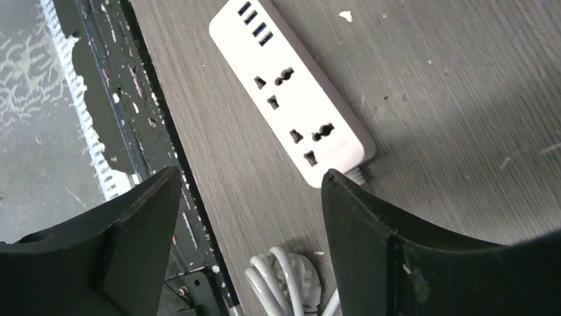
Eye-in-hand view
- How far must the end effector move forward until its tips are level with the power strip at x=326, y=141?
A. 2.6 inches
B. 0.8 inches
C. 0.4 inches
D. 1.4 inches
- A
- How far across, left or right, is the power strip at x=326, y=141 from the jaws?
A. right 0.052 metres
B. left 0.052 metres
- A
